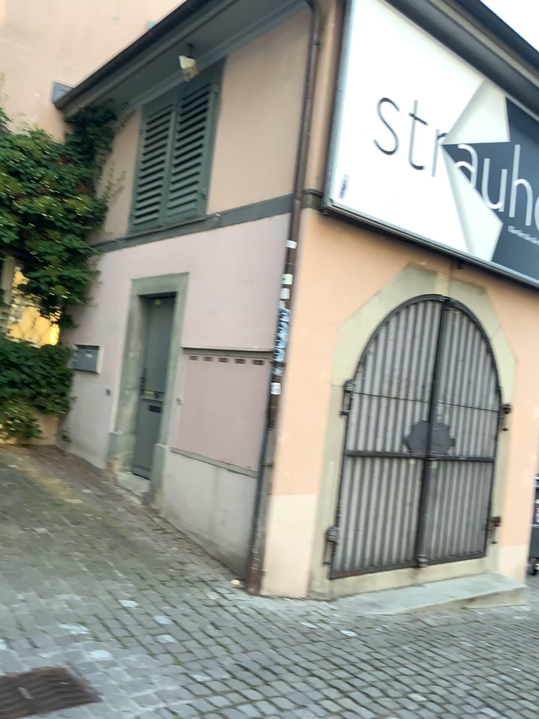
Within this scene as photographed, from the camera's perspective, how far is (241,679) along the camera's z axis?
9.66ft

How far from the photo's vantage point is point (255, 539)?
4.43m

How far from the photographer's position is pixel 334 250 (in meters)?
4.79

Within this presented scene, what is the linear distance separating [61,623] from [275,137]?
385cm

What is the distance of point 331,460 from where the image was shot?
498 centimetres

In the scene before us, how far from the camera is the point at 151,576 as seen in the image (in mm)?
4141

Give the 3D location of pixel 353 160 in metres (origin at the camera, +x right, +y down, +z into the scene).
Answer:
(0.66, -1.47, 4.60)

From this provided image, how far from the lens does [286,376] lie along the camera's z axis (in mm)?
4516

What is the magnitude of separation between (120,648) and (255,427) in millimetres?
1901

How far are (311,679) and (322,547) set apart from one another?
1870 mm

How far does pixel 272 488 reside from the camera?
4.46 m

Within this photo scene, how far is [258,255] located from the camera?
475 centimetres

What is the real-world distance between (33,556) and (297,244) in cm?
287

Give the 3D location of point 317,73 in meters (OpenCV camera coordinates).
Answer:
(0.37, -2.13, 4.57)

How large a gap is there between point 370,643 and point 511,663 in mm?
980

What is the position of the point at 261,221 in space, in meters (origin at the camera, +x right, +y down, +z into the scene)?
(-0.06, -1.04, 4.79)

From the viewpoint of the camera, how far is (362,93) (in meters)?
4.61
